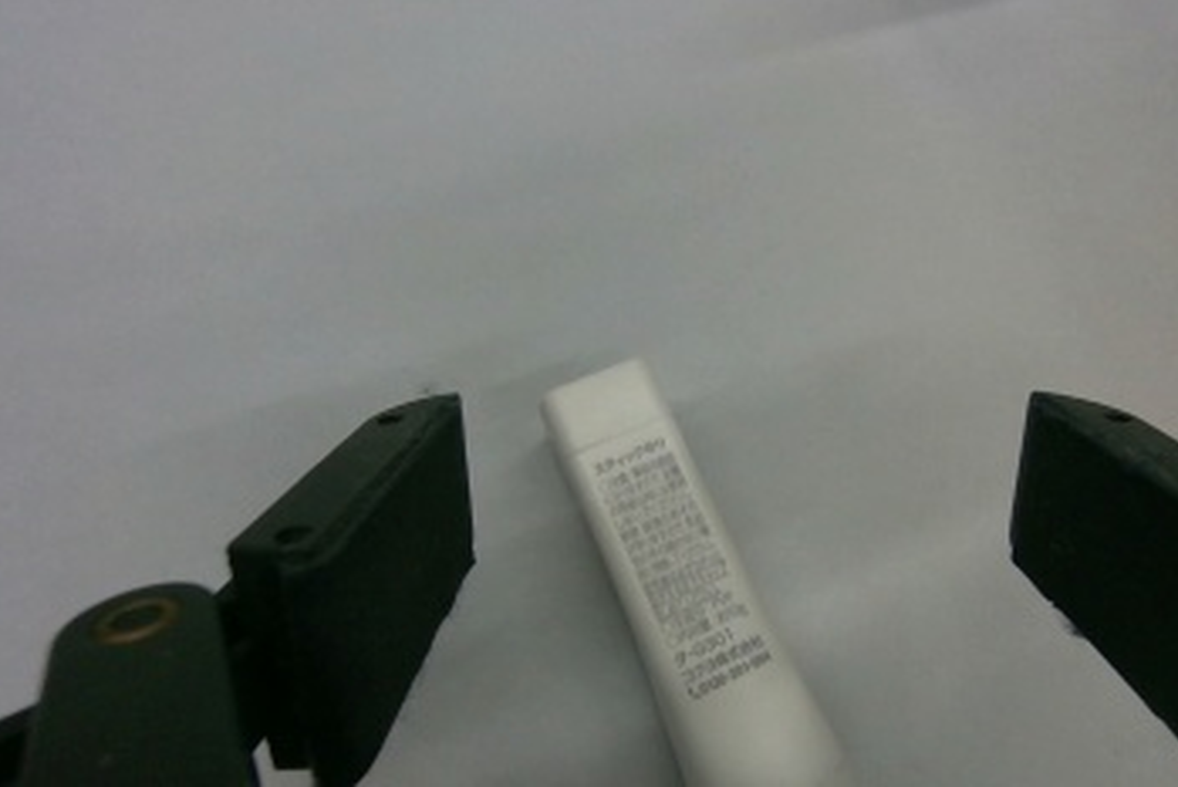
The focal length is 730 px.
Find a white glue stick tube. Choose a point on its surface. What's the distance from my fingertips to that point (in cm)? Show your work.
Where the fingertips would meet: pixel (751, 424), depth: about 11.2 cm
White glue stick tube: pixel (751, 738), depth: about 10.2 cm
Forward = object depth - fingertip depth = 10.2 - 11.2 = -1.0 cm
Right of the fingertips: about -0.1 cm
Down from the fingertips: about 4.3 cm
Total distance = sqrt(forward^2 + right^2 + down^2) = sqrt((-1.0)^2 + (-0.1)^2 + 4.3^2) = 4.4 cm
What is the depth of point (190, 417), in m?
0.13
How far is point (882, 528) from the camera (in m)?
0.14
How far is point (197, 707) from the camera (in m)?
0.05
